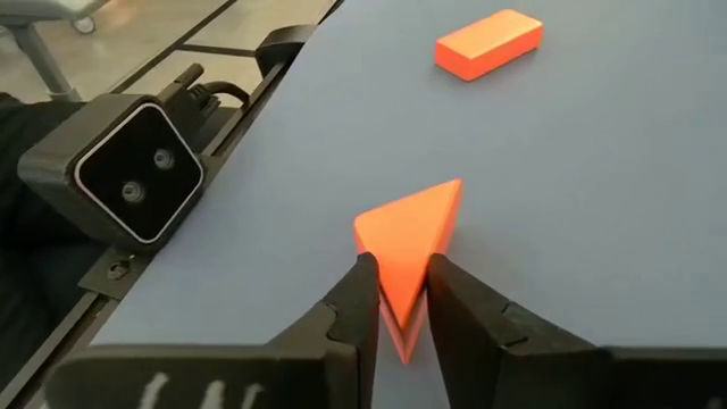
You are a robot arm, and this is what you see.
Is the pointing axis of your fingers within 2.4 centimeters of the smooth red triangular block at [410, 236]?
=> Yep.
